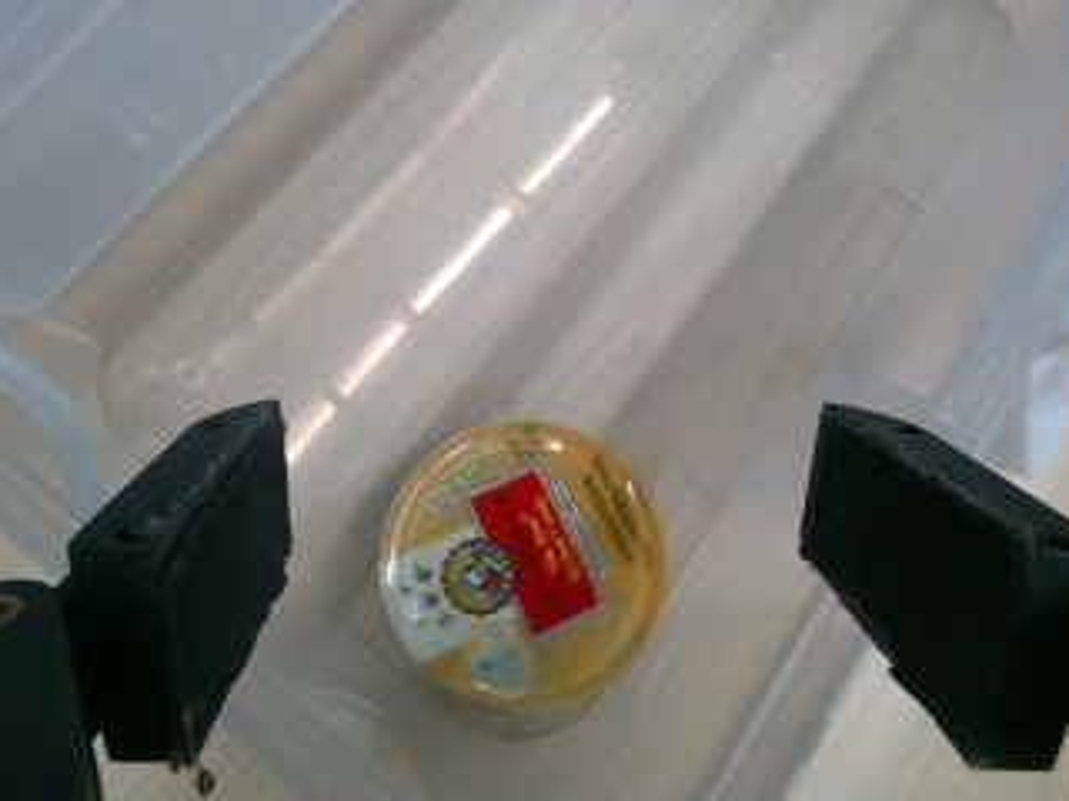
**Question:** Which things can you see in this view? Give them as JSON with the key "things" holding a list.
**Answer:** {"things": ["round container with a gold lid", "clear plastic box", "two gripper fingers", "pale wood-look surface"]}

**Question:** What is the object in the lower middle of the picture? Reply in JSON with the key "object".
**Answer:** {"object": "round container with a gold lid"}

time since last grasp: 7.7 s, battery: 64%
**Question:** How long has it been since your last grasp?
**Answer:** It has been 7.7 s since my last grasp.

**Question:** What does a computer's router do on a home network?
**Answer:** A router passes data between the devices on a home network and the internet.

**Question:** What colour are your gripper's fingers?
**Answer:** Your gripper's fingers are black.

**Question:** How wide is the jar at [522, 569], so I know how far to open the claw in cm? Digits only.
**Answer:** 6.9

